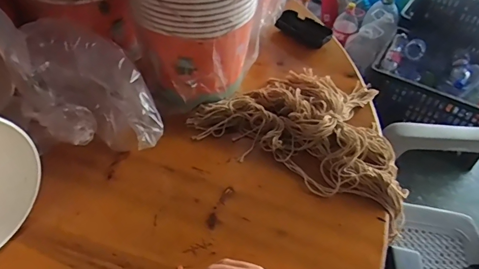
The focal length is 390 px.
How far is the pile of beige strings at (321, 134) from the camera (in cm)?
54.7
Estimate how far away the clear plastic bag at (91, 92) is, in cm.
46.8
